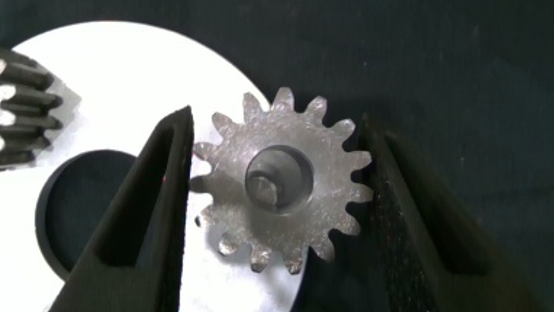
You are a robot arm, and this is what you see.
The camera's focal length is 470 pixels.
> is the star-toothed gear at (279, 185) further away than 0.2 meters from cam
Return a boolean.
false
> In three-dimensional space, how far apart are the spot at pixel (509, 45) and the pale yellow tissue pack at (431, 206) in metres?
not in frame
